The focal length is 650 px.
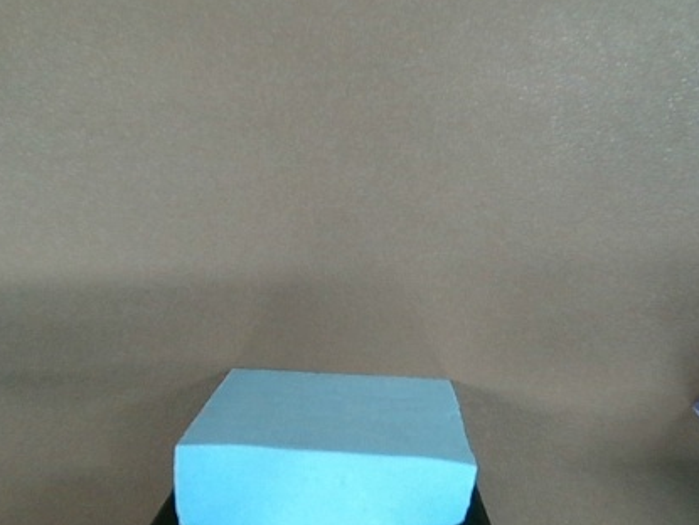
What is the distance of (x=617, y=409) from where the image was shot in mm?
180

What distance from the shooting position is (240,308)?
0.18m

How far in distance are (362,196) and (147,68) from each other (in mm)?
68

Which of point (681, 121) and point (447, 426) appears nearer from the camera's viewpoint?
point (447, 426)

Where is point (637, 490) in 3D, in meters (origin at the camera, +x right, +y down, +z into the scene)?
(0.082, 0.065, 0.182)

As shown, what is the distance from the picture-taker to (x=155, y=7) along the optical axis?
17.6 centimetres

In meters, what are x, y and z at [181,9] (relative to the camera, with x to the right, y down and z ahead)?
(-0.045, -0.068, 0.176)

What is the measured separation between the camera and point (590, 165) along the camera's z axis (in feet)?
0.57

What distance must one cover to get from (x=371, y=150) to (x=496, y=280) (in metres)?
0.05

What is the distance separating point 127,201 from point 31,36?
0.05 metres

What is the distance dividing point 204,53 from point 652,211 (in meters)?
0.13

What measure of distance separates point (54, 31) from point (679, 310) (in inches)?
7.37

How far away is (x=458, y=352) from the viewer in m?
0.18

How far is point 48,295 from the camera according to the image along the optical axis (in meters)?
0.19

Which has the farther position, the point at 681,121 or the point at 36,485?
the point at 36,485

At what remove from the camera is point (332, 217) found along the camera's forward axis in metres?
0.18

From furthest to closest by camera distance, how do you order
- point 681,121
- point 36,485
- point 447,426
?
point 36,485 > point 681,121 > point 447,426

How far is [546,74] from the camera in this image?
0.17 m

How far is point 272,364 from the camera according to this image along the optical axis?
0.604 ft

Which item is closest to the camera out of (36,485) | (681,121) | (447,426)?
(447,426)

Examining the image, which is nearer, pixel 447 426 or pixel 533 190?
pixel 447 426

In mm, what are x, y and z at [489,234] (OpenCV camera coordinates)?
(38, -8, 177)

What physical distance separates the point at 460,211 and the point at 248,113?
63 mm
